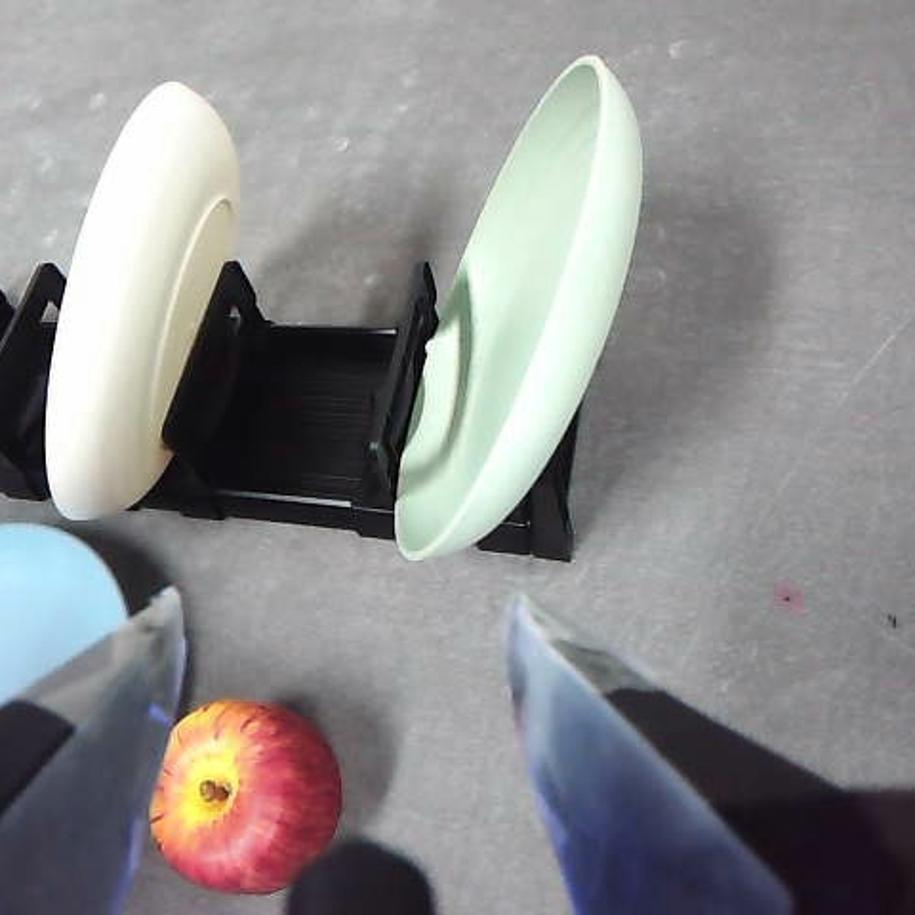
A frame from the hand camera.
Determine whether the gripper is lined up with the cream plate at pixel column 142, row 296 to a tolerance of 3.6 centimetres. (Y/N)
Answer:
N
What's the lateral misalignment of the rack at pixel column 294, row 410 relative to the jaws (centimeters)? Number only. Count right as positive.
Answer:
-3
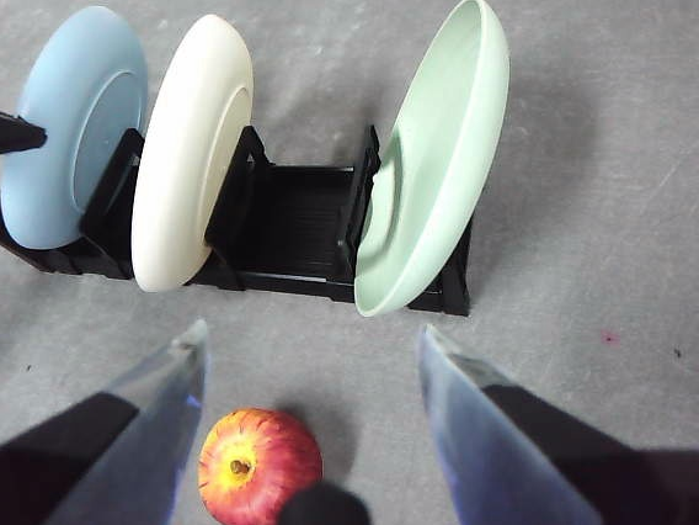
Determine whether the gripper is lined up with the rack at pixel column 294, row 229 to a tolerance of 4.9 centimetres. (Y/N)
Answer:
N
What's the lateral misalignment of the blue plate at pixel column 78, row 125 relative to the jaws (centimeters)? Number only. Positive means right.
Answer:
-17
